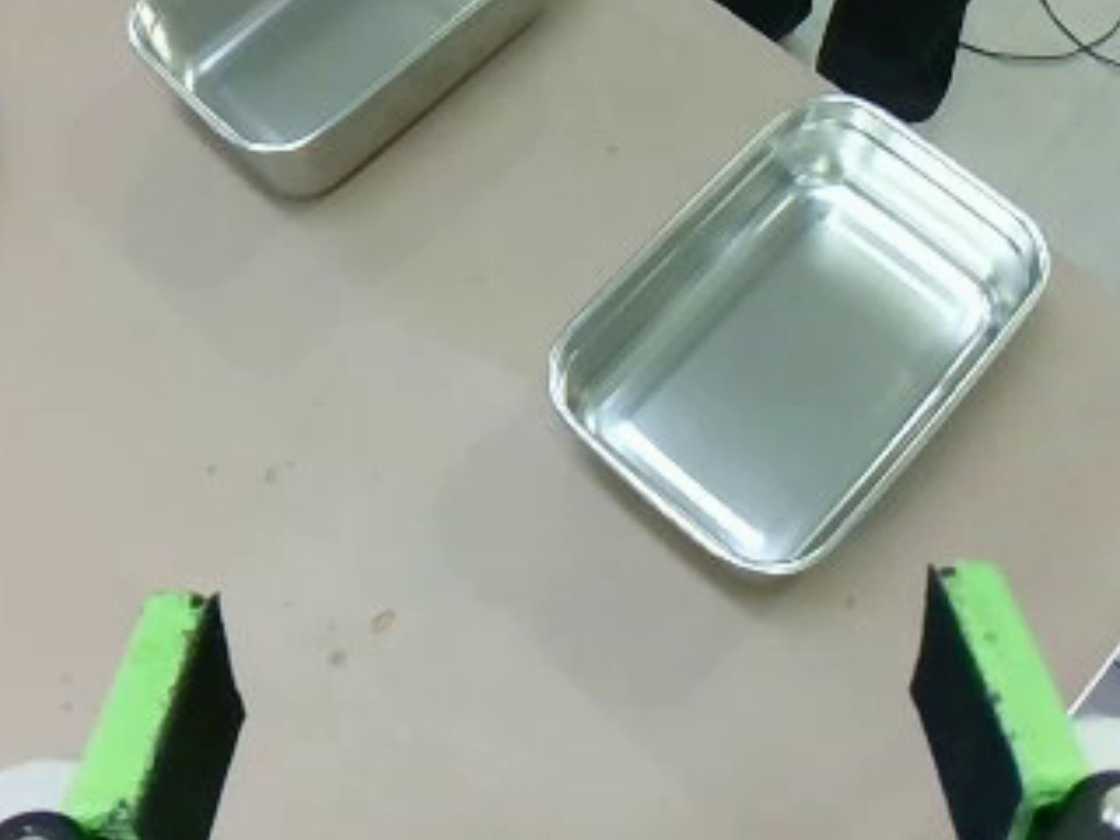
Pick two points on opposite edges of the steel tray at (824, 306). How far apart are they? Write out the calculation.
Real size ≈ 18.3 cm
Edges: (651, 504), (933, 152)
Size in pixels = √((933 − 651)² + (504 − 152)²) = 451 px
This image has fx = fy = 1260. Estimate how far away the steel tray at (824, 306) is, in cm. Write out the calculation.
Depth = focal length × real size / size in pixels = 1260 × 18.3 / 451 = 51.1 cm
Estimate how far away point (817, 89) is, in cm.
57.8
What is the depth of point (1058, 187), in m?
1.554
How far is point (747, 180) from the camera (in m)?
0.512
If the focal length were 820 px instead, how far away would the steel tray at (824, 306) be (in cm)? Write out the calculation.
Depth = focal length × real size / size in pixels = 820 × 18.3 / 451 = 33.3 cm
